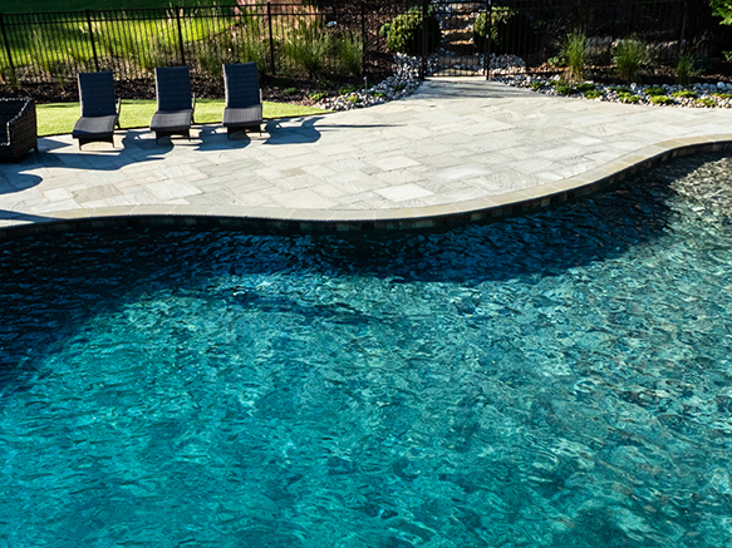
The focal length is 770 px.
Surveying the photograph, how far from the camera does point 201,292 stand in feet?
27.7

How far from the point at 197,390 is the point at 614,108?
10.6 meters

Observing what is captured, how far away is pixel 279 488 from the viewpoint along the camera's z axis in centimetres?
564

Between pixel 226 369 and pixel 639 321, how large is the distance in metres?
4.04

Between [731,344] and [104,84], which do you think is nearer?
[731,344]

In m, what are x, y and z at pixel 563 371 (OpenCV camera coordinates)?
(1.74, 0.91, 6.85)

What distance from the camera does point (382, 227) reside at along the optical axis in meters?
9.53

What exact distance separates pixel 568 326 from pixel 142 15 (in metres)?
13.6

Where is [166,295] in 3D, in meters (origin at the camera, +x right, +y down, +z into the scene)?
(-2.19, 0.28, 8.42)

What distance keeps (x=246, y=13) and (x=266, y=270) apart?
1014cm

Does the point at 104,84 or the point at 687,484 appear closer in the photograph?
the point at 687,484

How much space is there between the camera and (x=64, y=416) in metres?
6.48

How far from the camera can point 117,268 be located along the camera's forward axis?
29.5 ft

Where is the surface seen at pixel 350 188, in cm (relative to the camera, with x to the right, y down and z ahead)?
(-22, -108, 1057)

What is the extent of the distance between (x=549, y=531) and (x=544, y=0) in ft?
46.8

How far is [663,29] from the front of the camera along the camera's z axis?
1769 centimetres

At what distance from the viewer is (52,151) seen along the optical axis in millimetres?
12847

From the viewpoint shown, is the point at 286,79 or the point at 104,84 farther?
the point at 286,79

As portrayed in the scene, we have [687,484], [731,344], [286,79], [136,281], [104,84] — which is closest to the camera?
[687,484]

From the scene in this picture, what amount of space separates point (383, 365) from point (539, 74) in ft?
37.8

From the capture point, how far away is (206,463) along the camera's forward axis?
5.89m

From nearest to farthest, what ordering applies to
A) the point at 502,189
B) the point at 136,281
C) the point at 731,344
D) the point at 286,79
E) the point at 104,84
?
the point at 731,344, the point at 136,281, the point at 502,189, the point at 104,84, the point at 286,79

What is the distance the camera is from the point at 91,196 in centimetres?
1060
